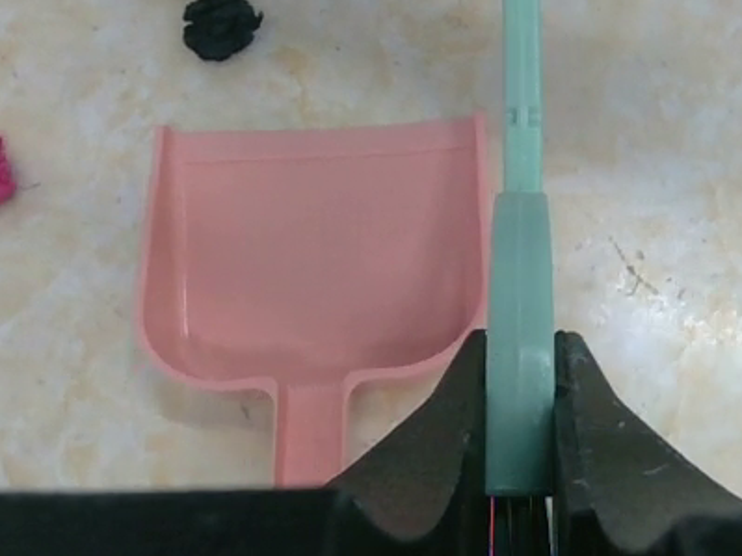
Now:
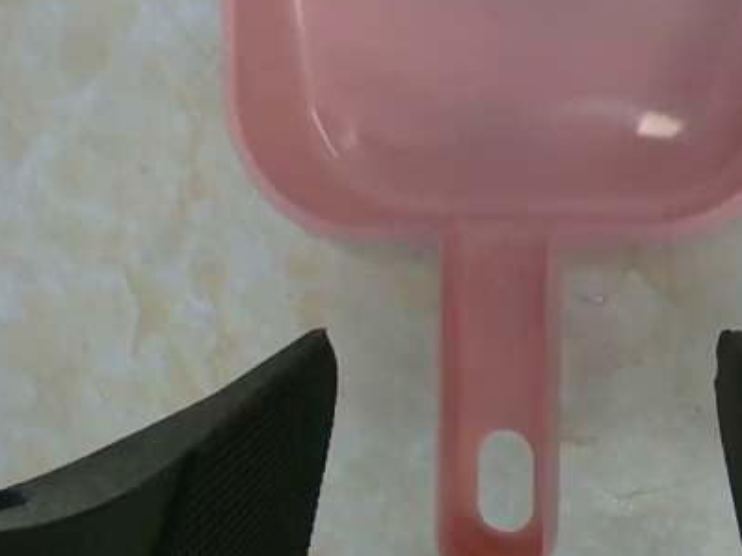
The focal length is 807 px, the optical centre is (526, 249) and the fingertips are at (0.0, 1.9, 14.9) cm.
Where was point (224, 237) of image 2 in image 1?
[98, 426]
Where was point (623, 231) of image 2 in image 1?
[384, 381]
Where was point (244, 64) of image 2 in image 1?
[148, 303]
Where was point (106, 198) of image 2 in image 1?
[0, 404]
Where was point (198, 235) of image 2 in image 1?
[75, 426]
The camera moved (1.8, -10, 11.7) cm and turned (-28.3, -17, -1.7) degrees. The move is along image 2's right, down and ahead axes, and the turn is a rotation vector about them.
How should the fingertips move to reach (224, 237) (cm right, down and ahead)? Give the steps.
Same point in image 1: (98, 426)
Lens distortion: small
Without the rotation = (98, 426) rotated by (28.3, 17, 1.7) degrees = (370, 10)
Disparity in y = 10 - 237 = -227 px
Pixels from centre = 10 - 249 = -239 px
Depth = (focal length * move down - pixels from centre * move ahead) / disparity = (807 * (-10) - (-239) * 11.7) / (-227) = (-8070 - (-2796.3)) / (-227) = -5273.7 / (-227) = 23.2 cm
Right of the camera = (x - centre x) * depth / focal length = (224 - 526) * 23.2 / 807 = -8.7 cm
Down from the camera = (y - centre y) * depth / focal length = (237 - 249) * 23.2 / 807 = -0.3 cm
From the fingertips = (right, down, depth) - fingertips = (-8.7, -0.3, 23.2) - (0.0, 1.9, 14.9) = (-8.7, -2.2, 8.3) cm
Between the fingers? no
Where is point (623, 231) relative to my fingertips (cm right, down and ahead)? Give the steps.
Same point in image 1: (384, 381)
Lens distortion: small
Without the rotation = (384, 381) rotated by (28.3, 17, 1.7) degrees = (632, -32)
Disparity in y = -32 - 231 = -263 px
Pixels from centre = -32 - 249 = -281 px
Depth = (focal length * move down - pixels from centre * move ahead) / disparity = (807 * (-10) - (-281) * 11.7) / (-263) = (-8070 - (-3287.7)) / (-263) = -4782.3 / (-263) = 18.2 cm
Right of the camera = (x - centre x) * depth / focal length = (623 - 526) * 18.2 / 807 = 2.2 cm
Down from the camera = (y - centre y) * depth / focal length = (231 - 249) * 18.2 / 807 = -0.4 cm
From the fingertips = (right, down, depth) - fingertips = (2.2, -0.4, 18.2) - (0.0, 1.9, 14.9) = (2.2, -2.3, 3.3) cm
Between the fingers? no
